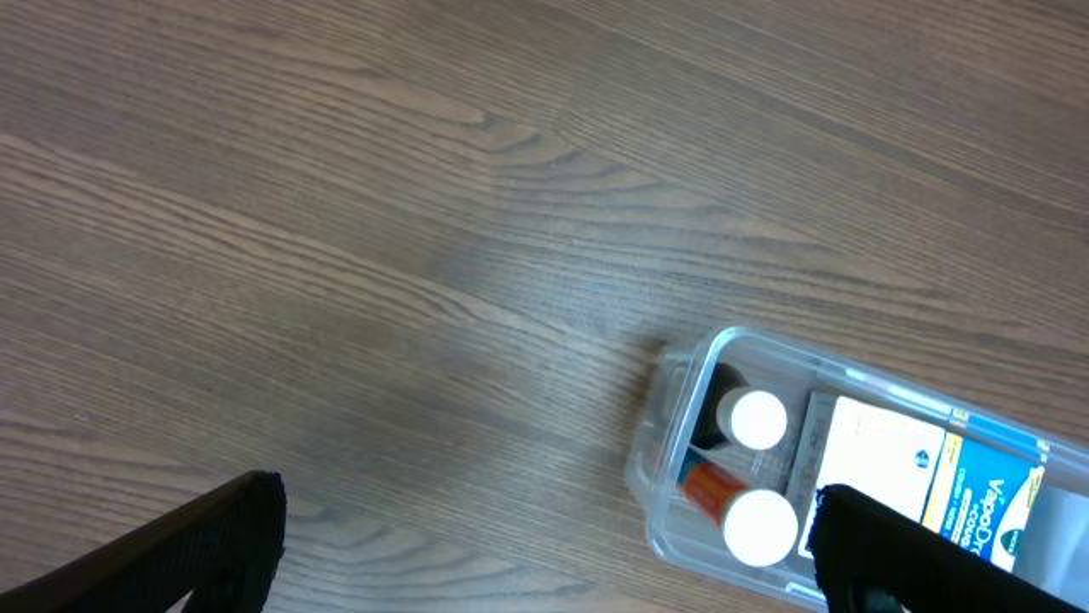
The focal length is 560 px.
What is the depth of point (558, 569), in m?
0.375
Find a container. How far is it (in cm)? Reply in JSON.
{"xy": [1057, 527], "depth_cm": 37.3}
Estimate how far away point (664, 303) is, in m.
0.391
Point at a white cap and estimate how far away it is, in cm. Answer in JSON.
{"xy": [761, 518], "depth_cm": 25.0}
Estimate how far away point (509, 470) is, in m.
0.373
